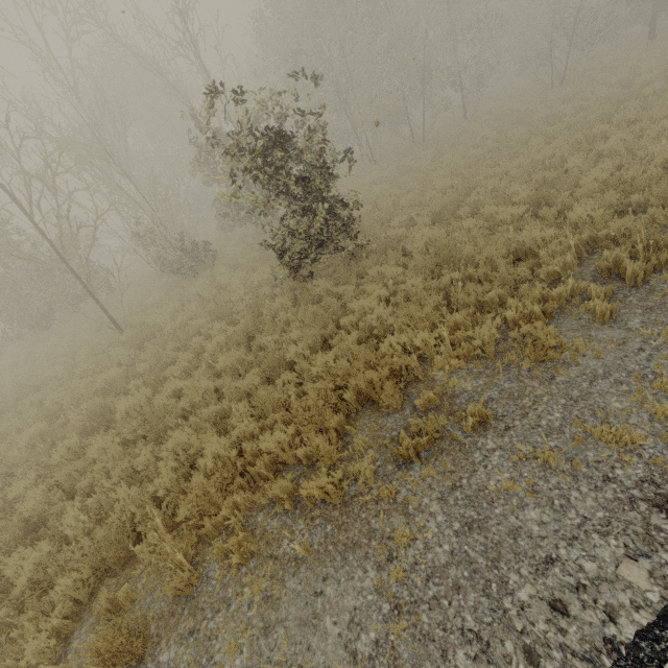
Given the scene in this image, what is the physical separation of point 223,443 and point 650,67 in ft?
74.7

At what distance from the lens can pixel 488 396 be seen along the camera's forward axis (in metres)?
4.48

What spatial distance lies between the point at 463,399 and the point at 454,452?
85 cm

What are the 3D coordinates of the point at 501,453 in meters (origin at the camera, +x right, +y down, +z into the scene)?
(1.90, 1.36, 3.80)

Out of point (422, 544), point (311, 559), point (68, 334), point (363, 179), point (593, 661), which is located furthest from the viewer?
point (363, 179)

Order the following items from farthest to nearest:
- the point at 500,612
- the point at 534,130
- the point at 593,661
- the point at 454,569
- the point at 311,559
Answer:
the point at 534,130, the point at 311,559, the point at 454,569, the point at 500,612, the point at 593,661

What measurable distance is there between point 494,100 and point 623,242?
25370mm

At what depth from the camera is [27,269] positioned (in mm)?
15211

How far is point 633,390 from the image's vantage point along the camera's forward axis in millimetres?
3809

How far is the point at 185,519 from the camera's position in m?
4.92

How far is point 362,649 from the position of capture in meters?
2.88

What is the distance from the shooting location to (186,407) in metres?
6.85

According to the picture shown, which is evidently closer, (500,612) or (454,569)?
(500,612)

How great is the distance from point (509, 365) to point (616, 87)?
59.2 feet

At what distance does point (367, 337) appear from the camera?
6727 mm

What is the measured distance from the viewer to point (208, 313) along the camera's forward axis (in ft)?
35.3

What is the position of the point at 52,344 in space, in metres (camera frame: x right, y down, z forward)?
(-13.03, 0.51, 15.48)

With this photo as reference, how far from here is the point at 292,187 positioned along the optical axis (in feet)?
22.5

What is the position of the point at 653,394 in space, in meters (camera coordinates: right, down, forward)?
(3.54, 0.66, 3.69)

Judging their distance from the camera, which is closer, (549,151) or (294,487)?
(294,487)

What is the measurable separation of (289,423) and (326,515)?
192 cm

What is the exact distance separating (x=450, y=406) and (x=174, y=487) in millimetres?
4393

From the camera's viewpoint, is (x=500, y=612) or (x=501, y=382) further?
(x=501, y=382)
